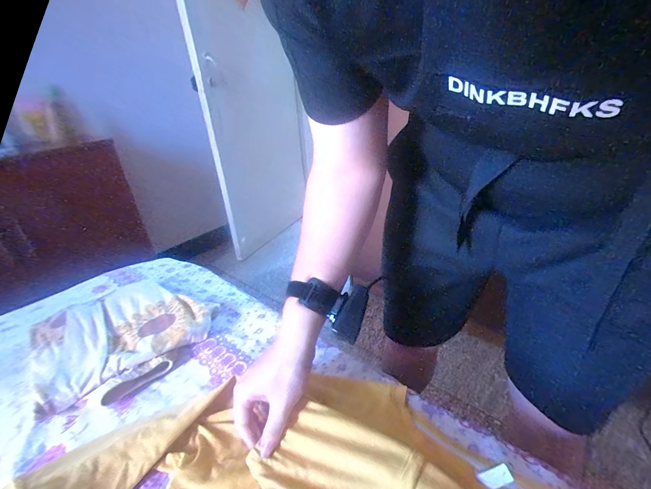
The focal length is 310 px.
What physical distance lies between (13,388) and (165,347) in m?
0.27

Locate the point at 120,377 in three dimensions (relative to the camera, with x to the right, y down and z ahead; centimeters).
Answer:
(-31.8, 20.5, 48.3)

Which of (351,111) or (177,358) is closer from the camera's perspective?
(351,111)

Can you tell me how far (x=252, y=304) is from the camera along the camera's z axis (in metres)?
0.70

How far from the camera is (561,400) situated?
0.52 m

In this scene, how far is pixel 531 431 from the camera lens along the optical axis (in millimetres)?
515

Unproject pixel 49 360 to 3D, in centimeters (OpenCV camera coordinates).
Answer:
(-47.4, 20.0, 53.4)

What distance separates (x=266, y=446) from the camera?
0.36 metres

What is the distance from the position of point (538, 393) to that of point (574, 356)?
87mm

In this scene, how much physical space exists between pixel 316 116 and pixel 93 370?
1.709ft

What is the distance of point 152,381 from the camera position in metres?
0.50

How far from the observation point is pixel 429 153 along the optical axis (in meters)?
0.58

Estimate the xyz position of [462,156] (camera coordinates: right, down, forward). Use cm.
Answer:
(25.6, -16.4, 58.0)

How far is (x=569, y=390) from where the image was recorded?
0.52 metres

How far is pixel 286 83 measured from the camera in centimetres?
98.6

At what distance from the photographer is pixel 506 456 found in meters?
0.38

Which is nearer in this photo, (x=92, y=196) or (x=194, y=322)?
(x=92, y=196)

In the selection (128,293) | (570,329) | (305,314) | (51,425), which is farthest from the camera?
(128,293)

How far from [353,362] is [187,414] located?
26.2 cm

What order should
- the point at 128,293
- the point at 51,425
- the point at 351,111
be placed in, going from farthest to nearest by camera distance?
the point at 128,293
the point at 51,425
the point at 351,111

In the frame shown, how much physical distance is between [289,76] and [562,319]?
0.93 meters

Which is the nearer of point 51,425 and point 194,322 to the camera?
point 51,425

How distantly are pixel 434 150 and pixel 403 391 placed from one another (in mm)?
417
